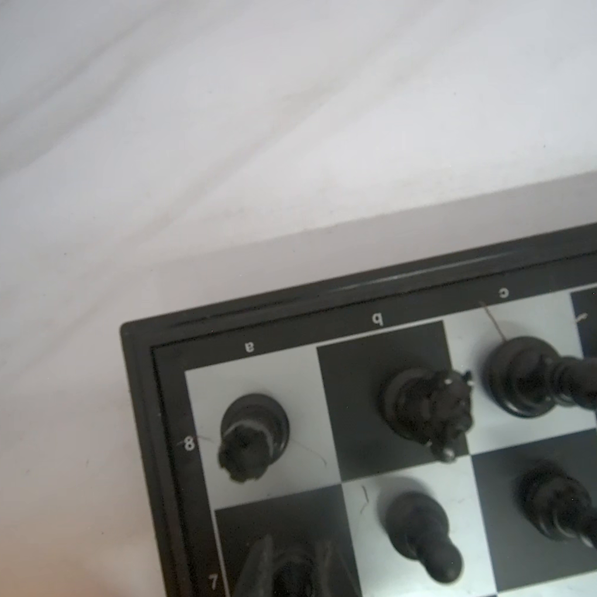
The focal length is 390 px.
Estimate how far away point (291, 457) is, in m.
0.107
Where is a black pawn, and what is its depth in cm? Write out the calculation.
Position in the image: (415, 520)
Edge pixels: (403, 494), (444, 583)
Apparent size = sqrt((444 - 403)^2 + (583 - 494)^2) = 98 px
Real size: about 2.3 cm
Depth = focal length * real size / apparent size = 390 * 2.3 / 98 = 9.2 cm
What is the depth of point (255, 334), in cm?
10.8
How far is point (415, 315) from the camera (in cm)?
10.8
